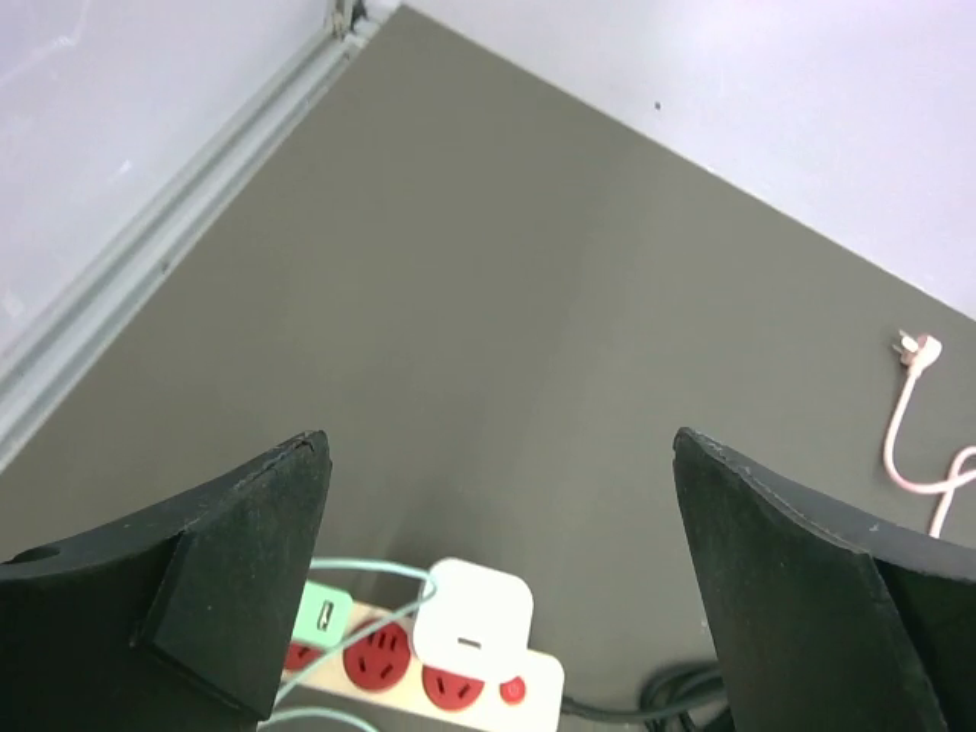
(1) If you covered the half of the photo that does show the green adapter located at [321, 618], which half would stay visible, right or left?
Solution: Right
(2) A person faces the camera. To push the beige strip located at [537, 680] toward the green adapter located at [321, 618], which way should they slide it, their right or left?
Solution: Right
